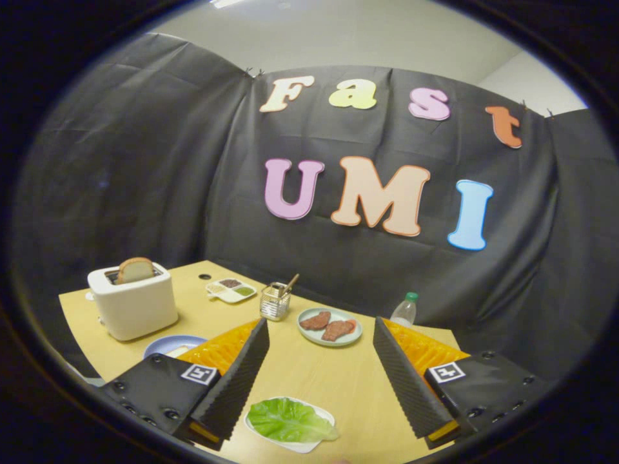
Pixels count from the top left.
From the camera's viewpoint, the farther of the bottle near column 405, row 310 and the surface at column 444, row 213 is the surface at column 444, row 213.
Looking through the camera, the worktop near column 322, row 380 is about 381 millimetres away.
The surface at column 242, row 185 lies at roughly 1051 millimetres from the camera.
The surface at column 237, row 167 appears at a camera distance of 1073 millimetres.
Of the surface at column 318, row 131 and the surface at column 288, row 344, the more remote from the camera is the surface at column 318, row 131.
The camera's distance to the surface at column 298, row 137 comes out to 935 millimetres.
